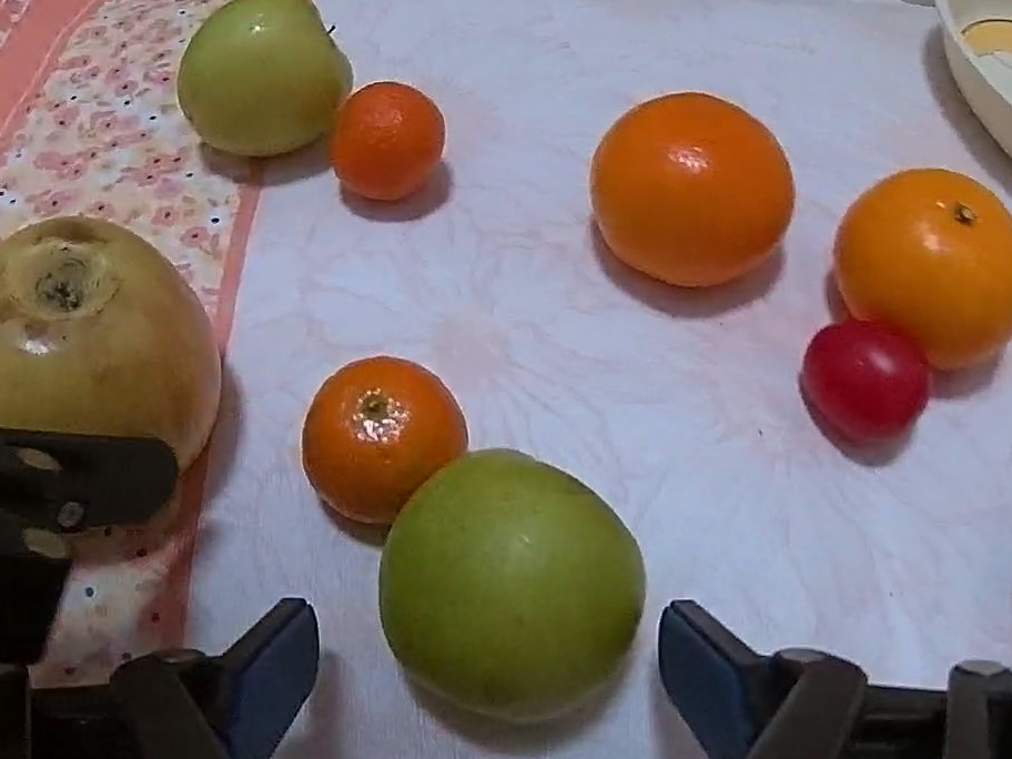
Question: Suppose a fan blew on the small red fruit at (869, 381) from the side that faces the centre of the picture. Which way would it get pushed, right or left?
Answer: Right

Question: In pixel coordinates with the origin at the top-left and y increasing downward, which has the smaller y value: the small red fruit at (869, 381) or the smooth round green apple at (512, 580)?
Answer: The small red fruit

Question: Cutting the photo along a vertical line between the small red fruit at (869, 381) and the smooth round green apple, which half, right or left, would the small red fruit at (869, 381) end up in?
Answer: Right

